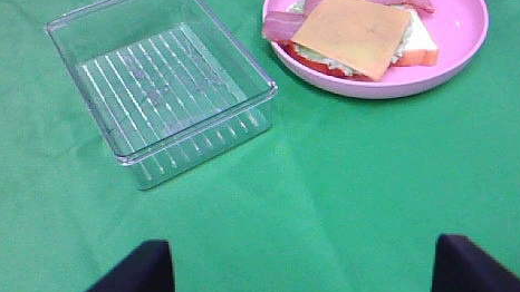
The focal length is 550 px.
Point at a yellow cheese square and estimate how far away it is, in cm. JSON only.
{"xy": [358, 32], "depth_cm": 49.7}
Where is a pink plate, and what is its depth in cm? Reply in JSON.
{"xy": [456, 27], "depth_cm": 53.7}
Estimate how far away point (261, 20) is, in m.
0.564
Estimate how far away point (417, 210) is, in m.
0.415
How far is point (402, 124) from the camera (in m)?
0.469
